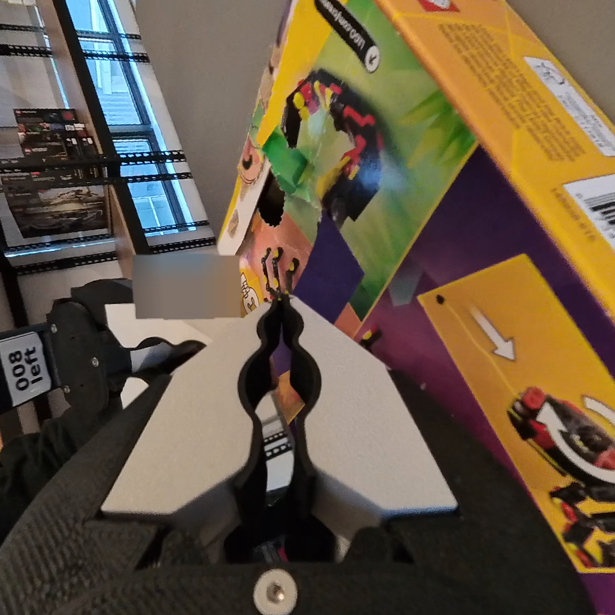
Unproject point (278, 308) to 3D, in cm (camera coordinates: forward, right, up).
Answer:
(12.8, -1.0, -0.1)

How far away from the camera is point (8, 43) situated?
2122mm

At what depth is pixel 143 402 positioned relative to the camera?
0.083 metres

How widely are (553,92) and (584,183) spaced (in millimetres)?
27

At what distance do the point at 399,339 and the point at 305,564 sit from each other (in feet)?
0.192

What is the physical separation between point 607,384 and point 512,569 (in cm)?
3.1

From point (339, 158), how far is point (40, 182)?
1.617 m

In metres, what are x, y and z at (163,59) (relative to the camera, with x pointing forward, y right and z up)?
(0.322, -0.123, 0.207)

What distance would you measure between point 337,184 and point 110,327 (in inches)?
6.36

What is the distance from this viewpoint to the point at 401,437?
0.078 m

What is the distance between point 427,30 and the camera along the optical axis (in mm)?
81

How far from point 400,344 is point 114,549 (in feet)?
0.246

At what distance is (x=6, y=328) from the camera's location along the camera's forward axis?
1.385 meters

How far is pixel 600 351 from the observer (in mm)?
58

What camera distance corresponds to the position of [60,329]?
0.729ft

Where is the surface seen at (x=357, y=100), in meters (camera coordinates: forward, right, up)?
(0.094, 0.011, 0.049)

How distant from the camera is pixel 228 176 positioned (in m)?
0.269

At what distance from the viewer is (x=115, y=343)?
215 mm
